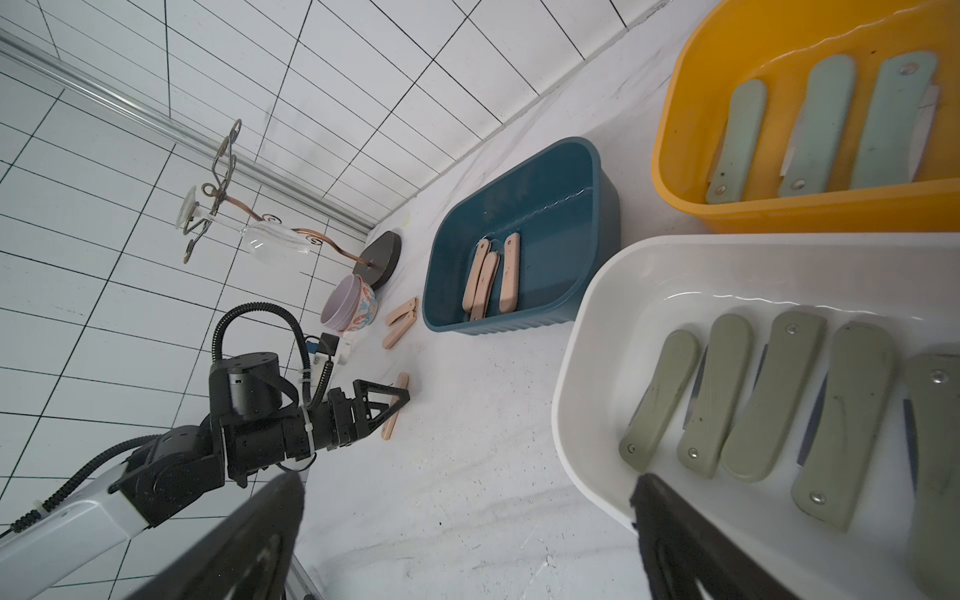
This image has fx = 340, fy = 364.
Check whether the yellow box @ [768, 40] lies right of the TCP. Yes
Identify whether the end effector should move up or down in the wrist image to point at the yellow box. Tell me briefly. Should be up.
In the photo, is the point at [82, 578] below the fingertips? Yes.
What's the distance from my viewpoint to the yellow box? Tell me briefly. 24.4 cm or so.
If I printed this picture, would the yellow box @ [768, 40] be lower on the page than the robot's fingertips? No.
